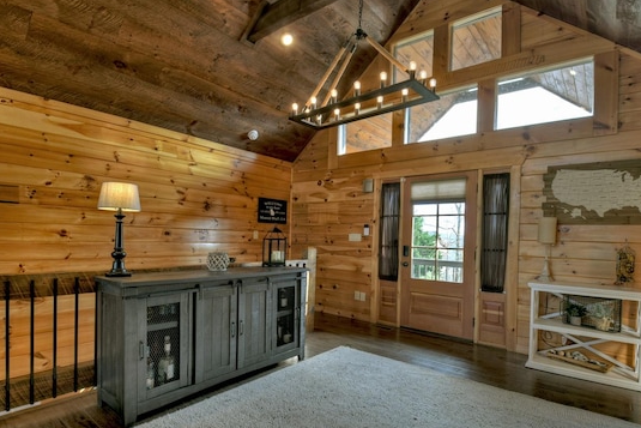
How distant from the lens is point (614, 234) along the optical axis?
3.33 meters

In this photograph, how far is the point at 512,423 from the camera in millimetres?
2295

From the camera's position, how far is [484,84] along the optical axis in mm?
4229

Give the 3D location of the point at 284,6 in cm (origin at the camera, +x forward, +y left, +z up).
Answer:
(356, 36, 209)

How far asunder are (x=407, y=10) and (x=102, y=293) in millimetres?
4926

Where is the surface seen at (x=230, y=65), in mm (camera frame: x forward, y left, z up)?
(4073, 1045, 1724)

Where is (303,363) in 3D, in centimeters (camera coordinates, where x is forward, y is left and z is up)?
(329, 16, -145)

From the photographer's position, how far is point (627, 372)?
3084mm

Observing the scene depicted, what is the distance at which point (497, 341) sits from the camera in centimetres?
393

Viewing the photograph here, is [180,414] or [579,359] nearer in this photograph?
[180,414]

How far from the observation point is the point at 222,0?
11.4 feet

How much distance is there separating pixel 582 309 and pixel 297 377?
2814 millimetres

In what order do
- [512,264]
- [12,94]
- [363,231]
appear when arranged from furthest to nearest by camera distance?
1. [363,231]
2. [512,264]
3. [12,94]

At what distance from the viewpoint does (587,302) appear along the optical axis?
331cm

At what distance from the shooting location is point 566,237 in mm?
3578

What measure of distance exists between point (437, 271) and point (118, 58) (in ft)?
14.1

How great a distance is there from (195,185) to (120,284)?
8.80 ft

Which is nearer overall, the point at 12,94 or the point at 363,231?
the point at 12,94

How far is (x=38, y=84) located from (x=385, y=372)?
4.22 metres

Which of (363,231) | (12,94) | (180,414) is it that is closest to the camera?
(180,414)

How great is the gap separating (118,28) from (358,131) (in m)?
3.31

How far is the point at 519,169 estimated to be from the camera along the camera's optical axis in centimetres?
390

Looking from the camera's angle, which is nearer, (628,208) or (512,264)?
(628,208)
